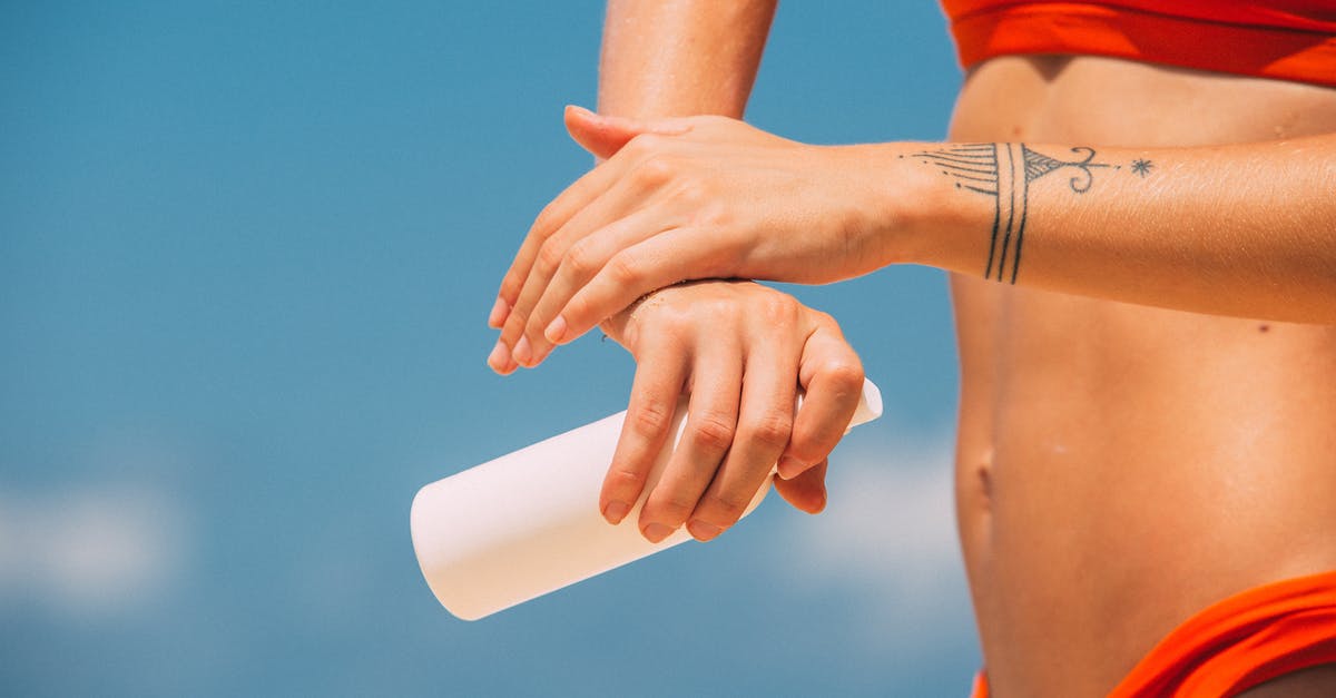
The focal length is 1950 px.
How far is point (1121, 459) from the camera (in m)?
0.86
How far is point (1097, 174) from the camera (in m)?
0.75
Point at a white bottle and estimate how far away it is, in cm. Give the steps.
Location: (541, 518)
Edges: (421, 562), (877, 393)
Apparent size = √((877 - 421)² + (562 - 393)²) = 486 px
Actual size ≈ 18.5 cm
Depth = focal length × actual size / apparent size = 1950 × 18.5 / 486 = 74.2 cm
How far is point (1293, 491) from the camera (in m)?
0.80
